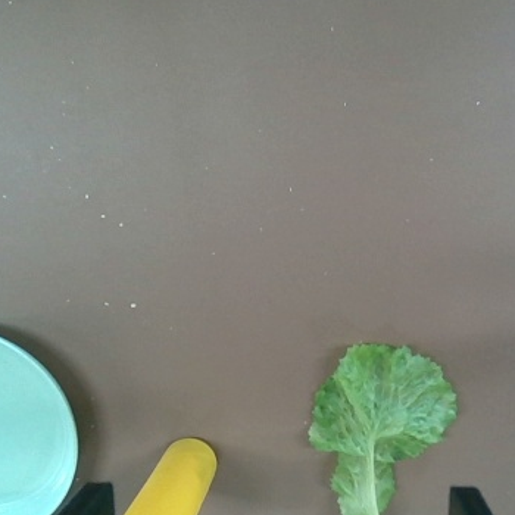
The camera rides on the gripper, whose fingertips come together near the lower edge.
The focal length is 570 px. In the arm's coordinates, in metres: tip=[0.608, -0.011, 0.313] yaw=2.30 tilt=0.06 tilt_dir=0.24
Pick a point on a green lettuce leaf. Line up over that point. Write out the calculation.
Green lettuce leaf: at (387, 403)
Spot straight below the gripper: (318, 301)
Gap right in the image ≈ 0.056 m
Gap up in the image ≈ -0.084 m
Image right, in the arm's axes = (cos(yaw), sin(yaw)) = (cos(2.30), sin(2.30)) = (-0.666, 0.746)
Image up, in the arm's axes = (-sin(yaw), cos(yaw)) = (-0.746, -0.666)
Move = gap right × image right + gap up × image up = 0.056 × (-0.666, 0.746) + (-0.084) × (-0.746, -0.666) = (0.025, 0.098) m
Goal = tip + move = (0.608, -0.011) + (0.025, 0.098) = (0.633, 0.087) m
Distance to move = √(0.025² + 0.098²) = 0.101 m
Lined up to begin with (within 0.02 m)? 0.101 ≥ 0.02, so no
